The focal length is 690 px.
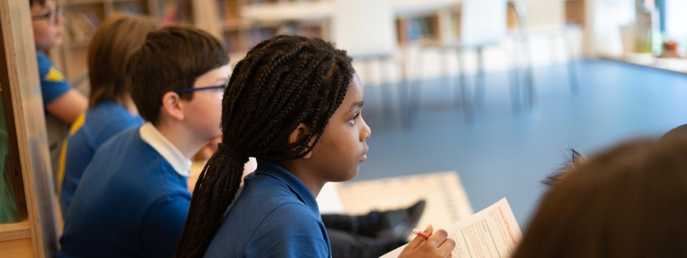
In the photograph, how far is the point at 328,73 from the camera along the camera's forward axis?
3.50 feet

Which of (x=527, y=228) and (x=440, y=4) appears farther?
(x=440, y=4)

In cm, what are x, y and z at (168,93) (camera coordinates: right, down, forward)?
(-40, -8, 158)

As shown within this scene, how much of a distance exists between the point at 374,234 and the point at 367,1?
2.88 meters

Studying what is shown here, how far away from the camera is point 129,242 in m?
1.42

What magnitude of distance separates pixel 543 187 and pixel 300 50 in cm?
42

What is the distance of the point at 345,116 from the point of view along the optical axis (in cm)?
108

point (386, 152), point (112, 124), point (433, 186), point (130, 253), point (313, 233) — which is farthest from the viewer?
point (386, 152)

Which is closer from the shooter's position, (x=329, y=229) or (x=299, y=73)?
(x=299, y=73)

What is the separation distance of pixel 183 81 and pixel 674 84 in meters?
5.04

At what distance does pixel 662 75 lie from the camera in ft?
19.7

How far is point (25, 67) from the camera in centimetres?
135

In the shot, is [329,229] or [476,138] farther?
[476,138]

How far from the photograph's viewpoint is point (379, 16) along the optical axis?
4.89 meters

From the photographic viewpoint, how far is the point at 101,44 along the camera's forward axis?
7.07 feet

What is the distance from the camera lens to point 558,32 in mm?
5719

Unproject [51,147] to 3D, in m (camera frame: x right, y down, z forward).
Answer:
(-1.07, 0.07, 2.52)

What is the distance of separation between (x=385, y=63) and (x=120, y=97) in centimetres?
532

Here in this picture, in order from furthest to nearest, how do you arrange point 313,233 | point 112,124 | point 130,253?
point 112,124 > point 130,253 > point 313,233

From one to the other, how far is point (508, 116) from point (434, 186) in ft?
5.54

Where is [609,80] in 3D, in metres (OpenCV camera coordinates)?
(2.33, -0.42, 6.02)

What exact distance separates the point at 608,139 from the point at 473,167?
840 mm

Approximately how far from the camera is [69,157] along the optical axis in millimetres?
2064
